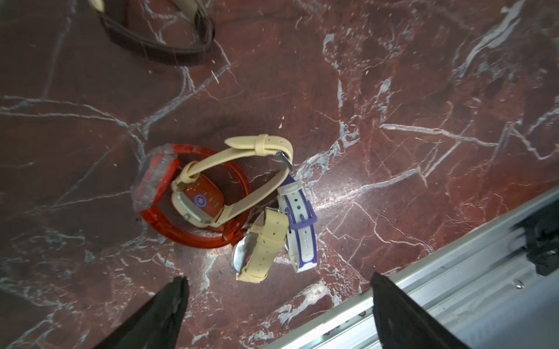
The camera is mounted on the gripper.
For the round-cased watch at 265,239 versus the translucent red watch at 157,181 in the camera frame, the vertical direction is down.
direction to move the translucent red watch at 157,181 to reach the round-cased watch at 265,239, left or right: right
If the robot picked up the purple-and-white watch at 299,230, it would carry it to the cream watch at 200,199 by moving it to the left in the frame.
